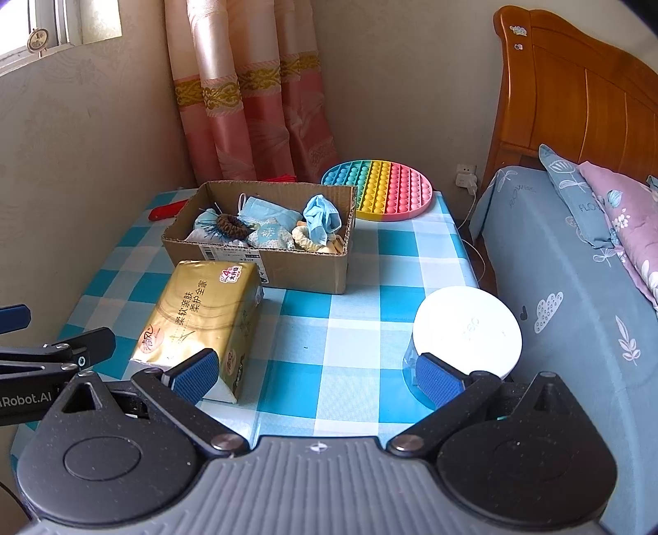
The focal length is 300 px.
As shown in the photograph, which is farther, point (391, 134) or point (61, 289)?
point (391, 134)

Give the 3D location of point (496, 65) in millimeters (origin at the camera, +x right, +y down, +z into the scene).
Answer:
(662, -799, 770)

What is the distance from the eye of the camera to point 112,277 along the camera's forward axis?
40.1 centimetres

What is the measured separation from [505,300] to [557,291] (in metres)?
0.27

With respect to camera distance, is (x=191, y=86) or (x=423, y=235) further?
(x=191, y=86)

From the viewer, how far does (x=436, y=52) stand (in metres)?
0.80

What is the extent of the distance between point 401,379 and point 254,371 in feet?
0.47

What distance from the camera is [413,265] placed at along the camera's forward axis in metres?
0.39

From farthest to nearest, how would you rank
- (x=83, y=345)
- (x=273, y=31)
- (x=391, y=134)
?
(x=391, y=134) > (x=273, y=31) > (x=83, y=345)

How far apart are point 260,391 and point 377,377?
0.366 feet

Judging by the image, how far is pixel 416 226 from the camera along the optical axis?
1.466 ft

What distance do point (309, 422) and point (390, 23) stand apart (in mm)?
1164

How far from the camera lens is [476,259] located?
1.06 metres

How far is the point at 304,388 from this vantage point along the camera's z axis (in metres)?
0.28

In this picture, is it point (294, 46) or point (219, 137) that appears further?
point (294, 46)

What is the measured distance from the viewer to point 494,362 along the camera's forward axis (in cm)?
20.6

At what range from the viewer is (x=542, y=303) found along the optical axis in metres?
0.61

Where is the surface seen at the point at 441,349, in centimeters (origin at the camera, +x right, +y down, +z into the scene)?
(9.6, 5.2, 22.0)

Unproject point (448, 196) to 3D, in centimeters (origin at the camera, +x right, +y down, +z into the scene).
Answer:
(56.8, -37.6, 121.4)

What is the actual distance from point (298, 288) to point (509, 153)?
37.47 inches

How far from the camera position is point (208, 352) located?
0.12 meters

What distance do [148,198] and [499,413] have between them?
2.130 ft

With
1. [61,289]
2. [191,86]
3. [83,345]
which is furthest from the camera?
[191,86]
